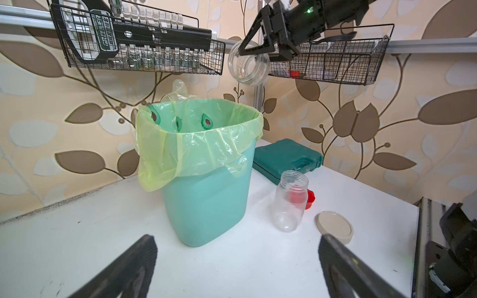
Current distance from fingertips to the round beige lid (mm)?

417 mm

